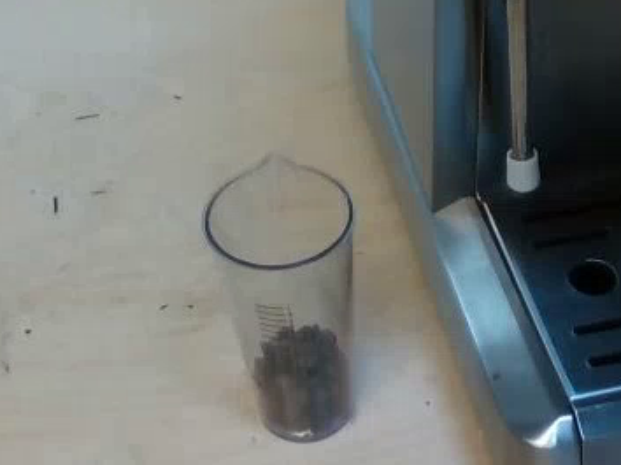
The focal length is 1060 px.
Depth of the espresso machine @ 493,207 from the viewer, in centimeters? 44.3 centimeters
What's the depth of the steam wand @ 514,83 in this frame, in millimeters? 387 millimeters
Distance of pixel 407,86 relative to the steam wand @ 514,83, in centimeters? 7.8 centimeters
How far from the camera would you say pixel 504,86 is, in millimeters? 402 millimeters
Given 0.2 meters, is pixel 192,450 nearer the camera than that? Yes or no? No
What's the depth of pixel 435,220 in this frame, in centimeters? 44.8 centimeters
